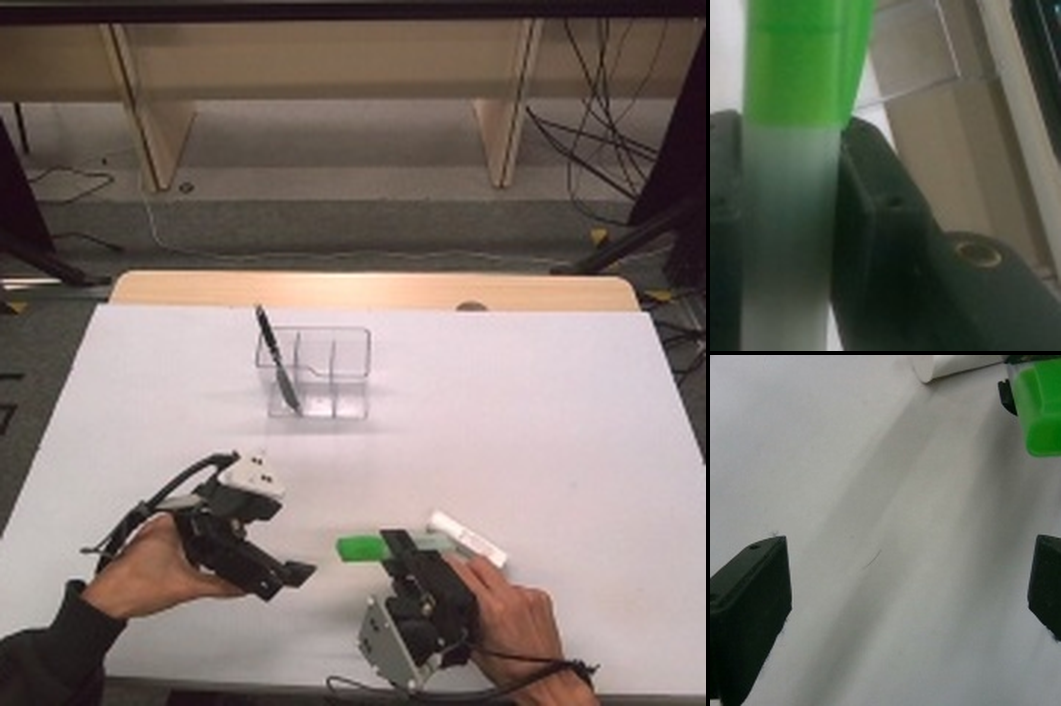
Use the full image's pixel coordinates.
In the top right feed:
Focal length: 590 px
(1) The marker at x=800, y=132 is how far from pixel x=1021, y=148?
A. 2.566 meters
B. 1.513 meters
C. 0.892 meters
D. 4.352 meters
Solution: B
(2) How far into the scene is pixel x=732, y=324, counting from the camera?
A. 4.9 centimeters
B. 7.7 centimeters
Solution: B
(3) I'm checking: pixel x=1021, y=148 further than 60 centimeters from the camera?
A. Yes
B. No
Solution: A
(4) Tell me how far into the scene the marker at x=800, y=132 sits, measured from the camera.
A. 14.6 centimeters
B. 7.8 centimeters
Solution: B
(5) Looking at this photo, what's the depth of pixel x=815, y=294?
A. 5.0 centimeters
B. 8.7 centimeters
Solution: B
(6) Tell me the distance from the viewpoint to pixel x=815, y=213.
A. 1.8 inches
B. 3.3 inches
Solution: B
